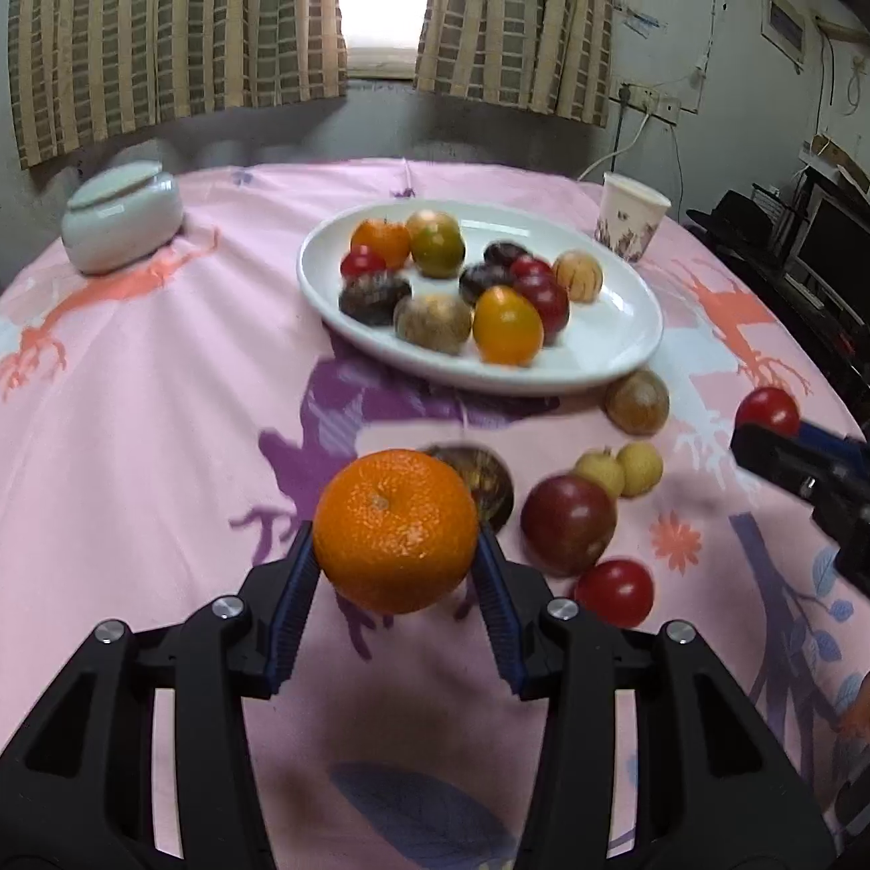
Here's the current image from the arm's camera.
Determine the physical width of the orange located at (395, 527). Measure in cm. Use a full sentence.
Answer:
A grasp on the orange located at (395, 527) requires a jaw opening of about 4.2 cm.
Say the depth of the white jar. Measure in cm. Use a full sentence.
Answer:
Seen from the camera, the white jar lies at a depth of 28.1 cm.
What is the depth value of the paper cup (cm)? Use a full sentence.
Answer:
Judging by eye, the paper cup is 29.0 cm from the camera.
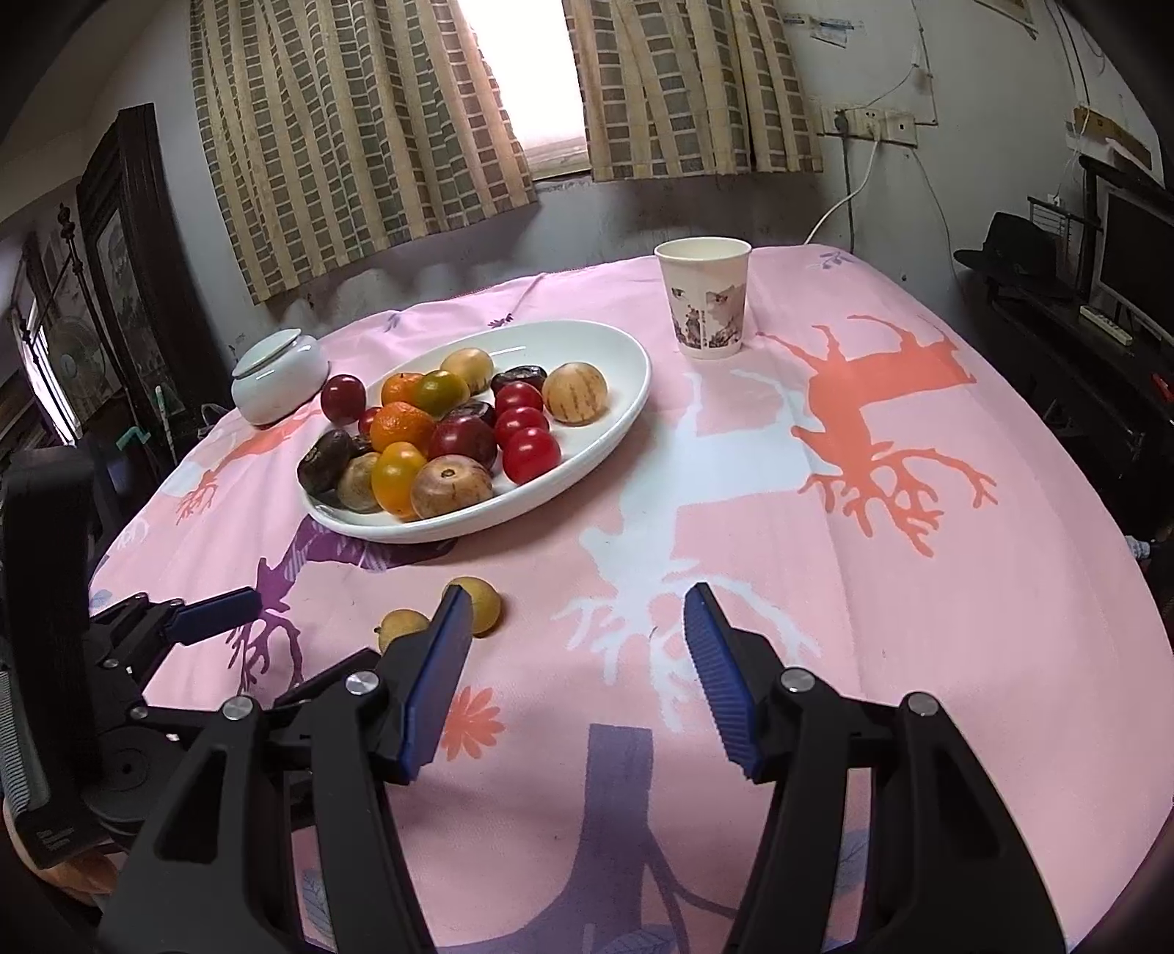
Say the depth of the brown fruit located at (450, 481). Measure in cm. Use a full sentence.
Answer:
Seen from the camera, the brown fruit located at (450, 481) lies at a depth of 21.3 cm.
What is the depth value of the paper cup (cm)? Use a full sentence.
Answer:
Judging by eye, the paper cup is 27.4 cm from the camera.
